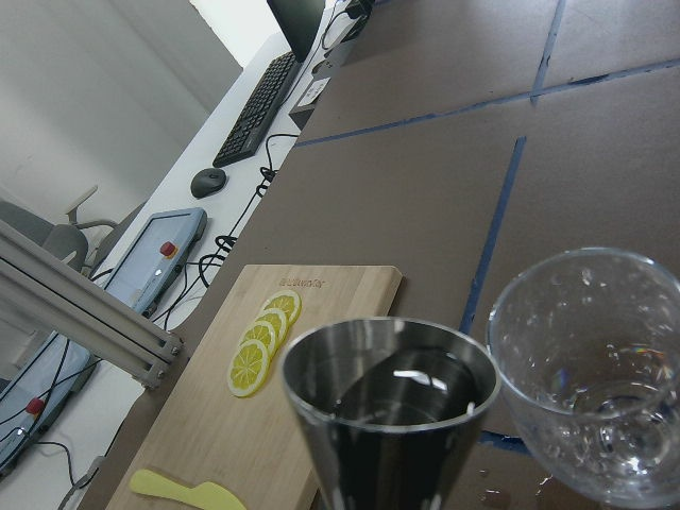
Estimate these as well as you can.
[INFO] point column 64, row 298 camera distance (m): 0.53
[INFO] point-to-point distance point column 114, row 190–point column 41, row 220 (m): 0.42
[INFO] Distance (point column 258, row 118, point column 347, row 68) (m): 0.40
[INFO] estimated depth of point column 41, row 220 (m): 2.19
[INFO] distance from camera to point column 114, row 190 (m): 2.52
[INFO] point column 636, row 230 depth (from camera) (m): 0.39
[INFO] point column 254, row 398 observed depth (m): 0.48
